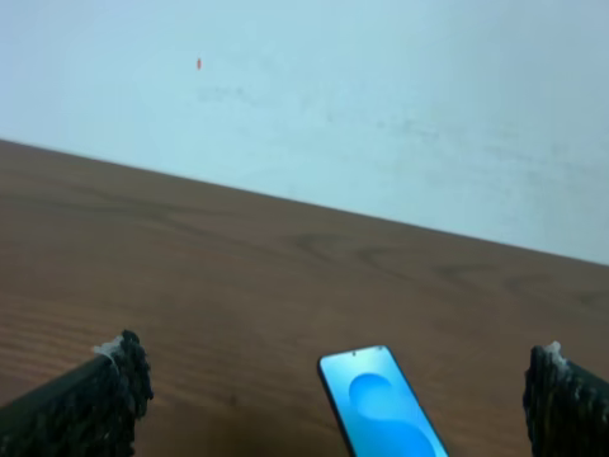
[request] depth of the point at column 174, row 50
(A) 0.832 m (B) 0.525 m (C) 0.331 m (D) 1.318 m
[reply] (B) 0.525 m
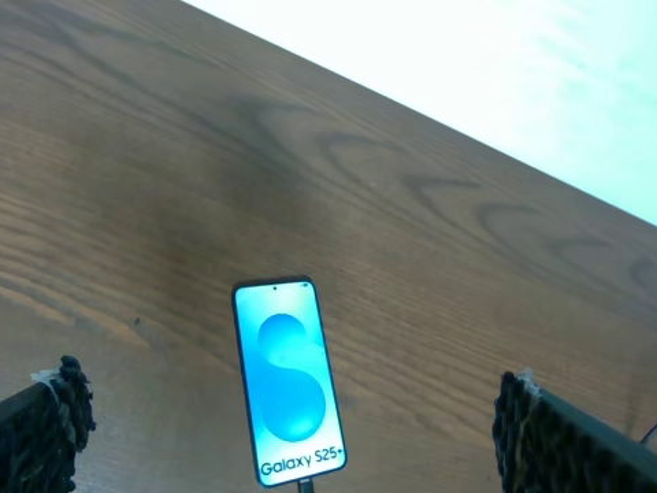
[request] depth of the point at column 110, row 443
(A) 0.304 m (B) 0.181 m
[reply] (A) 0.304 m
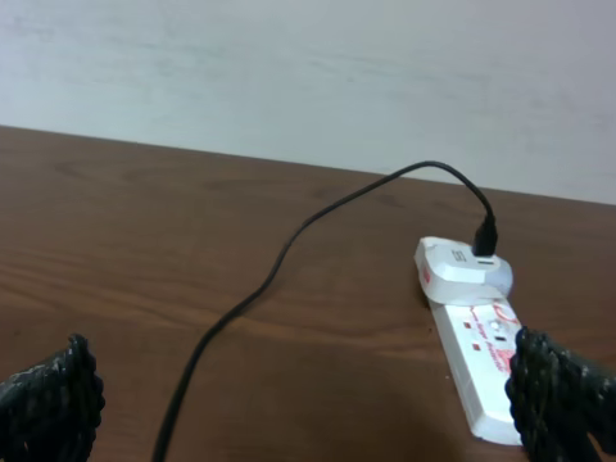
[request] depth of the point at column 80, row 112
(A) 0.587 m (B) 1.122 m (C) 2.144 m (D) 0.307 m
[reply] (A) 0.587 m
